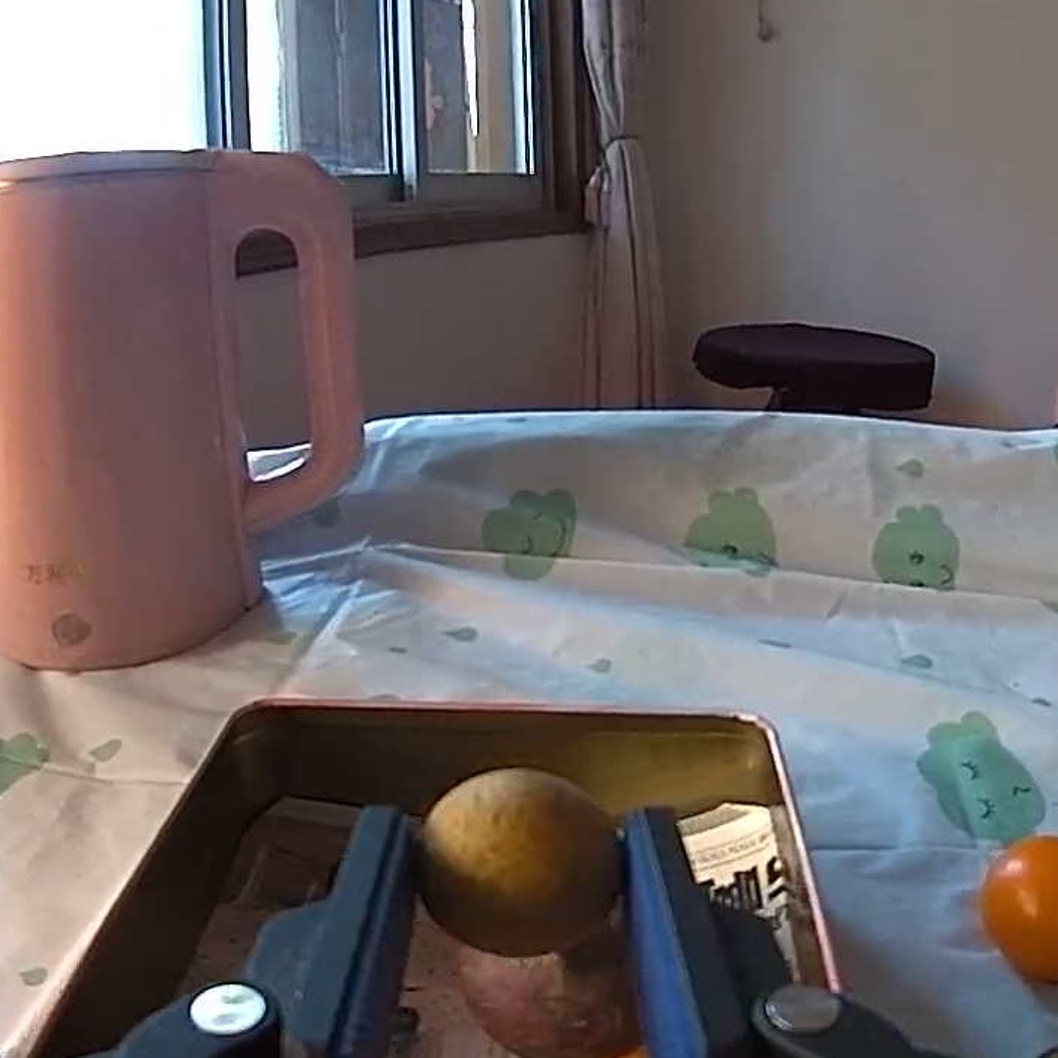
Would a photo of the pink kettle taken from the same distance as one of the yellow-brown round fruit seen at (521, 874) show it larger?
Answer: yes
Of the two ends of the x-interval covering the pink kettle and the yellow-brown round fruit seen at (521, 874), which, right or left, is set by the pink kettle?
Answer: left
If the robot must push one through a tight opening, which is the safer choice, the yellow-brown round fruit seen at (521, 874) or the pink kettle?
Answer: the yellow-brown round fruit
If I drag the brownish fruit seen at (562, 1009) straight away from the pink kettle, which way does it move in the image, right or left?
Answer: right
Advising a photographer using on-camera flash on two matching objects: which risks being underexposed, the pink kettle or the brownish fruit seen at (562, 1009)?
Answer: the pink kettle
